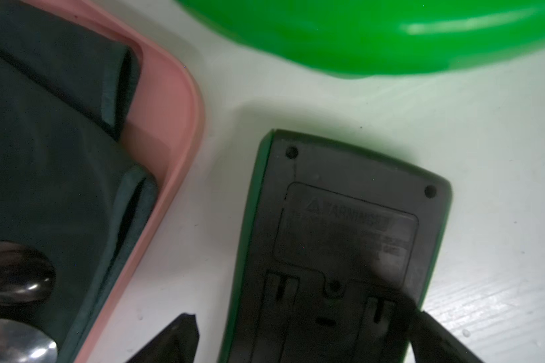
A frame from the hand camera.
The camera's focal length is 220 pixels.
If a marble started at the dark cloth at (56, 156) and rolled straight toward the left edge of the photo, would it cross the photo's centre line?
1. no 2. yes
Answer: 1
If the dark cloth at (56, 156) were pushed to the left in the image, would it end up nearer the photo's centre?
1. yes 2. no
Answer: 2
